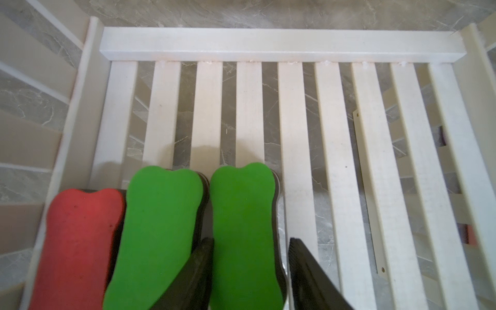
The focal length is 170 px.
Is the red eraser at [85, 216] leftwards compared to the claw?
Yes
